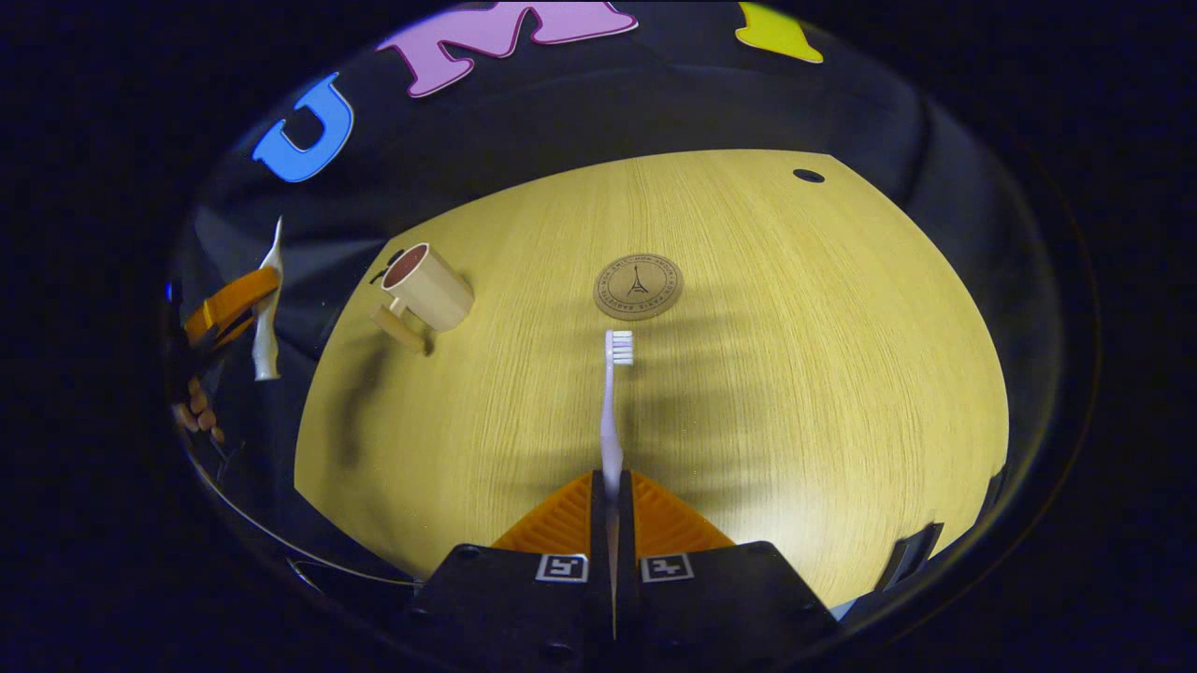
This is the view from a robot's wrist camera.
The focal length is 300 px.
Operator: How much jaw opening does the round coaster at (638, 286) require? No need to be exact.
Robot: About 89 mm.
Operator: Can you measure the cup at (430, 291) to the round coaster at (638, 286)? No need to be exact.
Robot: About 227 mm.
